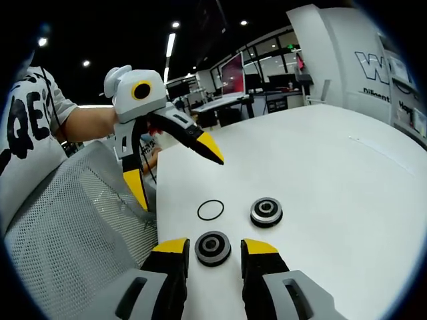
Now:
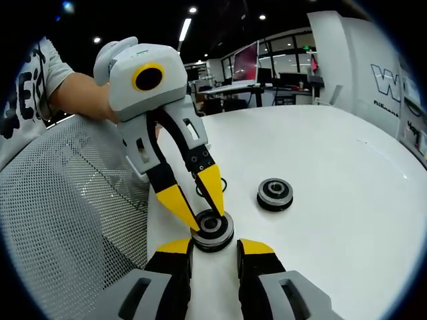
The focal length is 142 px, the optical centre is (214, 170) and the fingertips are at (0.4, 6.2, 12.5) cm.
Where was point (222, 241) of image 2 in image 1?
[221, 258]
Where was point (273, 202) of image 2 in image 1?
[264, 220]
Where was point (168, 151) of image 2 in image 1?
[167, 173]
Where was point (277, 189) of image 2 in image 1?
[267, 208]
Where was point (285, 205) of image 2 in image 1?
[276, 221]
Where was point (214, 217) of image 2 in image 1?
[213, 238]
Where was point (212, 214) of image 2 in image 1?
[212, 236]
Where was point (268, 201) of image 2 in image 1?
[260, 220]
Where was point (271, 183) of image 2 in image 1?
[261, 203]
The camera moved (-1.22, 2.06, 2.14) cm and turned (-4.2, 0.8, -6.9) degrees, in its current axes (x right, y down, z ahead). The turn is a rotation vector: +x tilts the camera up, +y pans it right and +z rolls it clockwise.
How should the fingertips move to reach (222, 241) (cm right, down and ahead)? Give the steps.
Match in image 1: (221, 258)
Lens distortion: too large to triangulate
Depth by eye ~ 11.3 cm
Right of the camera ~ 0.7 cm
Down from the camera ~ 6.3 cm
From the fingertips = (right, down, depth) - fingertips = (0.7, 6.3, 11.3) - (0.4, 6.2, 12.5) = (0.3, 0.1, -1.2) cm
Would the fingertips close on that exact spot? yes
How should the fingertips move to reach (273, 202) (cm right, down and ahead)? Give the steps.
Match in image 1: (264, 220)
Lens distortion: small
With the camera's turn undone = (264, 220) rotated by (4.2, -0.8, 6.9) degrees = (255, 214)
Disparity in x = 255 - 273 = -18 px
Pixels from centre = 255 - 214 = 41 px
Depth = (focal length * move right - pixels from centre * move ahead) / disparity = (142 * (-1.22) - 41 * 2.14) / (-18) = (-173.24 - 87.74) / (-18) = -260.98 / (-18) = 14.5 cm
Right of the camera ~ 6.6 cm
Down from the camera ~ 3.6 cm
From the fingertips = (right, down, depth) - fingertips = (6.6, 3.6, 14.5) - (0.4, 6.2, 12.5) = (6.2, -2.6, 2.0) cm
Would the fingertips close on that exact spot? no
